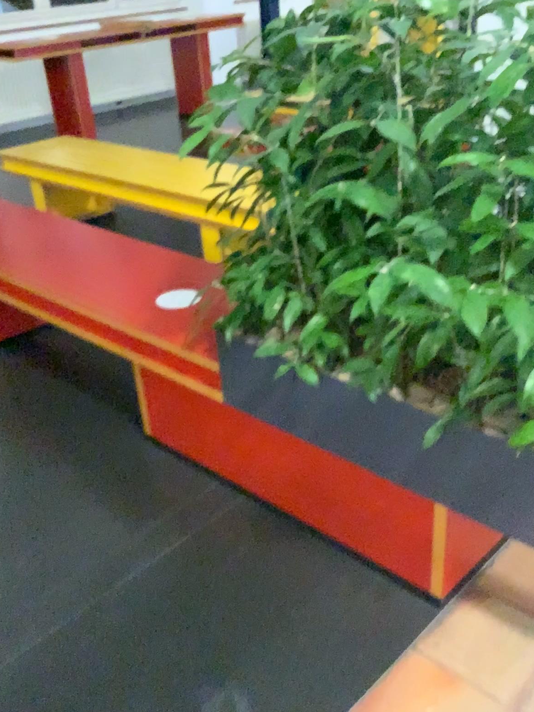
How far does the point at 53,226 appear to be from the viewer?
3.12 metres

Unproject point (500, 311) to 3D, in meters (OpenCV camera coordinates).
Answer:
(0.37, -0.07, 1.19)

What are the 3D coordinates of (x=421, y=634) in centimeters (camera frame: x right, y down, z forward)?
(35, 63, 165)

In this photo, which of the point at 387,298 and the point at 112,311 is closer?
the point at 387,298

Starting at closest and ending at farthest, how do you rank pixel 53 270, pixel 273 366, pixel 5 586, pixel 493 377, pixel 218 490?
pixel 493 377 < pixel 273 366 < pixel 5 586 < pixel 218 490 < pixel 53 270

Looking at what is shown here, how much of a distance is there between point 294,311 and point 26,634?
3.21ft

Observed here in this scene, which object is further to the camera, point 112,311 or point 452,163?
point 112,311

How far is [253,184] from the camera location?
176 cm

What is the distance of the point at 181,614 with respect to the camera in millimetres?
1747

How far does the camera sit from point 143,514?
6.87ft

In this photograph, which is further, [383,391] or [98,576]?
[98,576]

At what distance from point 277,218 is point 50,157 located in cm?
317

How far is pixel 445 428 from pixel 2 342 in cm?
228

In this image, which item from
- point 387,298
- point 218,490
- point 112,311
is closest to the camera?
point 387,298

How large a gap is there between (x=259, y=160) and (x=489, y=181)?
25.7 inches

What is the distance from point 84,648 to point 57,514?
1.74 feet

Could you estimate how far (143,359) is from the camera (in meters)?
2.18

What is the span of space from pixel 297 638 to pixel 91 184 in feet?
9.42

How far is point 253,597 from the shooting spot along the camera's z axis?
178 cm

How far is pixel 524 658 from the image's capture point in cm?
156

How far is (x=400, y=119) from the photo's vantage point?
4.52ft

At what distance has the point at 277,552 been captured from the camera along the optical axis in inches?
75.4

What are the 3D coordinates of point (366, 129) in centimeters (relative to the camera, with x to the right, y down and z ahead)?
(20, -45, 147)
